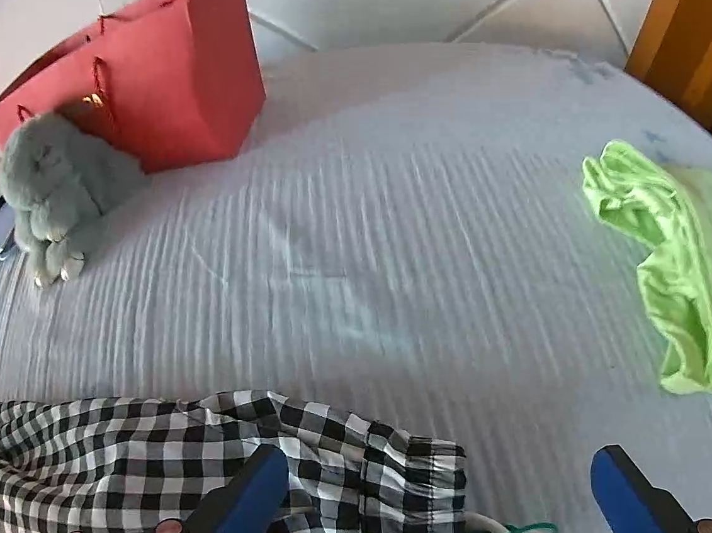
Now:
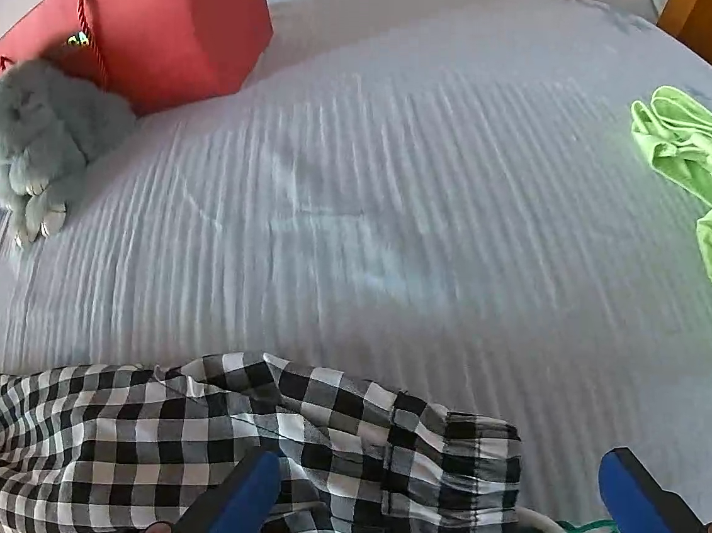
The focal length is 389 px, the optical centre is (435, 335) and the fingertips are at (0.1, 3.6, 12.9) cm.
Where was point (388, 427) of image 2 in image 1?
[364, 447]
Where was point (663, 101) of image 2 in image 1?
[611, 156]
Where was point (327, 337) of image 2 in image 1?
[317, 378]
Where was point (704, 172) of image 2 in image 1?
[651, 218]
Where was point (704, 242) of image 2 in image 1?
[643, 284]
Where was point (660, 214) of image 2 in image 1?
[604, 262]
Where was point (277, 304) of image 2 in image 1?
[277, 351]
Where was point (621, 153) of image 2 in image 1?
[571, 208]
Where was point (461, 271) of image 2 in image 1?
[424, 324]
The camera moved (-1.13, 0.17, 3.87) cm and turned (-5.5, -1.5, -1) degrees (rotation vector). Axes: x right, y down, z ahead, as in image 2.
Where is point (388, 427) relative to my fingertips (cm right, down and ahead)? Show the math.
In image 1: (364, 447)
Lens distortion: too large to triangulate
Estimated depth ≈ 12.0 cm
Right of the camera = (x − centre x) × depth / focal length = (388 − 435) × 12.0 / 389 = -1.4 cm
Down from the camera = (y − centre y) × depth / focal length = (427 − 335) × 12.0 / 389 = 2.8 cm
From the fingertips = (right, down, depth) − fingertips = (-1.4, 2.8, 12.0) − (0.1, 3.6, 12.9) = (-1.5, -0.8, -0.9) cm
If I closed now, would that point be between the fingertips? yes
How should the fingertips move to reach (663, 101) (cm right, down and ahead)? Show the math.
In image 1: (611, 156)
Lens distortion: too large to triangulate
Estimated depth ≈ 19.1 cm
Right of the camera ≈ 15.2 cm
Down from the camera ≈ -15.7 cm
From the fingertips = (right, down, depth) − fingertips = (15.2, -15.7, 19.1) − (0.1, 3.6, 12.9) = (15.1, -19.3, 6.2) cm
If I closed now, would that point be between the fingertips? no
